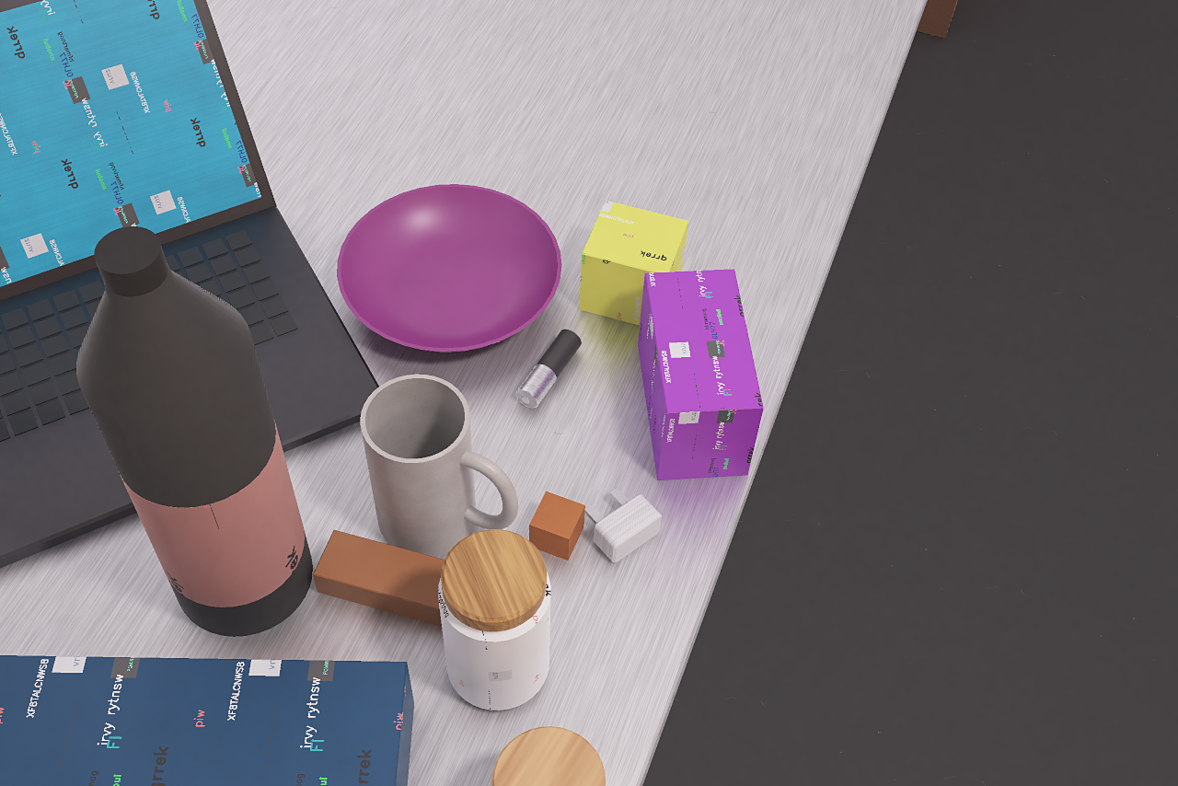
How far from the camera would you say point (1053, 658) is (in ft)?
5.407

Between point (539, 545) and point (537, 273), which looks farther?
point (537, 273)

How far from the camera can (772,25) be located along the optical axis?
122.1cm

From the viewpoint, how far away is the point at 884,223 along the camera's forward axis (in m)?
2.085

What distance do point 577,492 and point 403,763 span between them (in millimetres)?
230

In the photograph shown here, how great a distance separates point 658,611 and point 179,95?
1.711 feet

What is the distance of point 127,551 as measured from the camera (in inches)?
34.37

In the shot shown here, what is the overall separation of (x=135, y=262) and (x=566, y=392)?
405mm

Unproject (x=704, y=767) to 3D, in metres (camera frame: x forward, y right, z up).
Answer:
(1.550, 0.135, -0.437)

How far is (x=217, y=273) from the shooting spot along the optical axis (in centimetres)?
100.2

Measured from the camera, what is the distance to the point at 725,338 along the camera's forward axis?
893 mm

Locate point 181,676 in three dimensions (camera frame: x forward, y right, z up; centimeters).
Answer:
(75.8, -23.2, -16.1)

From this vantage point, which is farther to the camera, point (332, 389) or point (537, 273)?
point (537, 273)

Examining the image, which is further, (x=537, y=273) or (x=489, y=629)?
(x=537, y=273)

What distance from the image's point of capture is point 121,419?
65.3cm

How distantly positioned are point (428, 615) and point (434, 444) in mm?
115

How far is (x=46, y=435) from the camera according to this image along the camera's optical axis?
911mm
